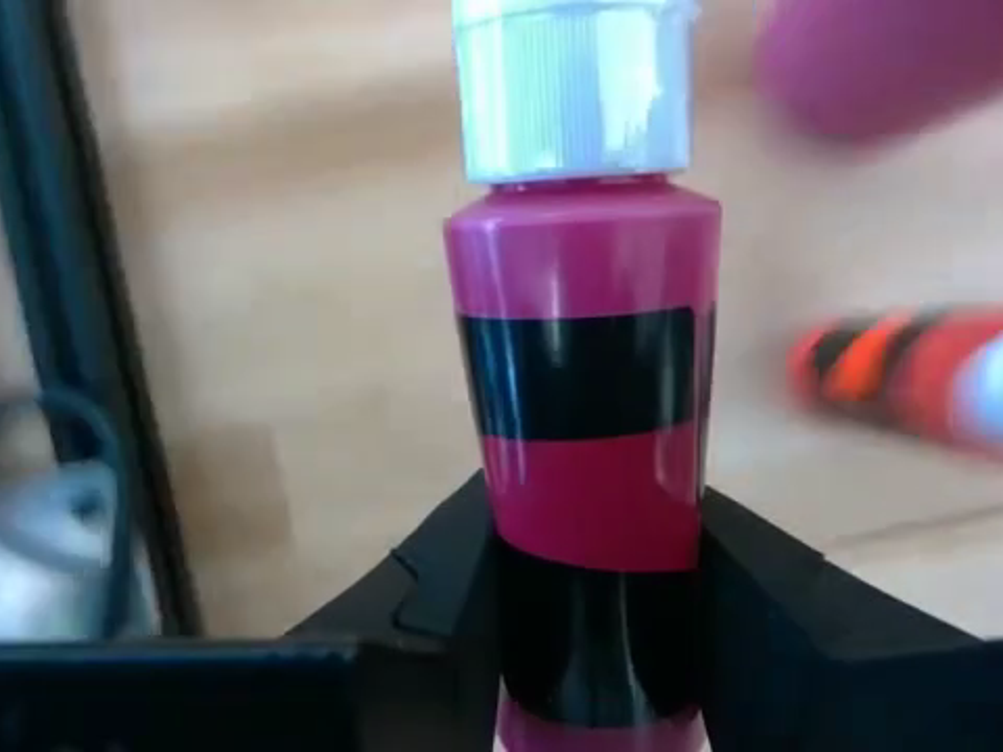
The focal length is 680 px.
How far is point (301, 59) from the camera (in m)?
0.203
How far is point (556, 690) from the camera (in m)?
0.084
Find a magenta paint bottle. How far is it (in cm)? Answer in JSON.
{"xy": [586, 243], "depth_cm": 6.9}
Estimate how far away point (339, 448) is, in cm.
21.0
